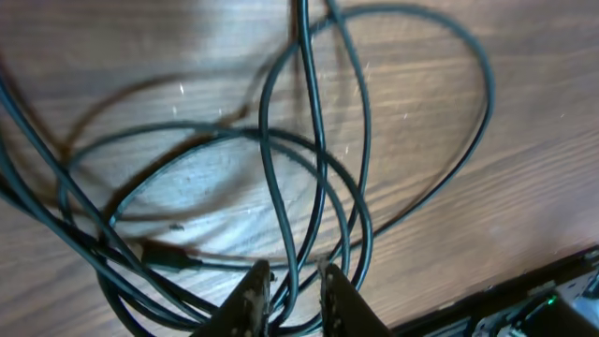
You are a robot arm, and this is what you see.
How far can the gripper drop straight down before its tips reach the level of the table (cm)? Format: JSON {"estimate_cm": 8.5}
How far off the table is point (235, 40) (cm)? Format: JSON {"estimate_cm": 0.0}
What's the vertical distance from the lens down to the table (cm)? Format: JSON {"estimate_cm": 14.5}
